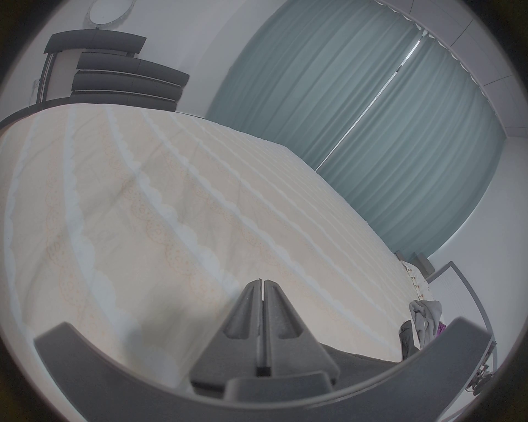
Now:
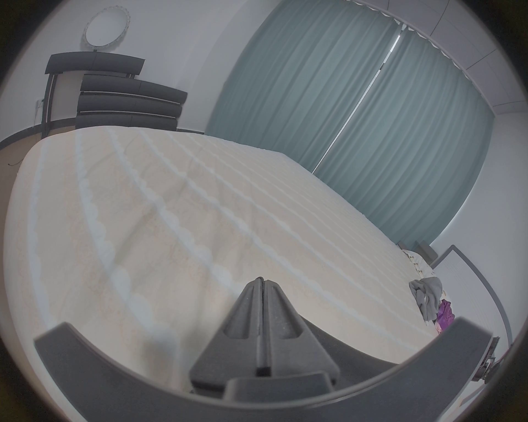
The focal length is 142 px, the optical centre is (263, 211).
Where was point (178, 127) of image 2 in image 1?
[177, 110]
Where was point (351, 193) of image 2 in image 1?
[353, 197]
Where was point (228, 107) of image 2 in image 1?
[232, 93]
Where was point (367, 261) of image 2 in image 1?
[375, 288]
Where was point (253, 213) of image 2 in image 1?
[234, 231]
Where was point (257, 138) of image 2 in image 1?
[259, 129]
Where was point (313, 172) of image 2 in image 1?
[316, 170]
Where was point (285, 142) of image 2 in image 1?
[288, 135]
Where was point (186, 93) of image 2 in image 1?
[187, 75]
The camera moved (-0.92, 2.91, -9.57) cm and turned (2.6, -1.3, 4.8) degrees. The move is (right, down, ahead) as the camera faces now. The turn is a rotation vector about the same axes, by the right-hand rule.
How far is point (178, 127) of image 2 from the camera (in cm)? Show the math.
Same point in image 1: (177, 110)
Lens distortion: too large to triangulate
Depth by eye ≈ 154.4 cm
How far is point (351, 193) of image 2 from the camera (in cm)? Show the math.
Same point in image 1: (353, 197)
Lens distortion: too large to triangulate
Depth by eye ≈ 135.5 cm
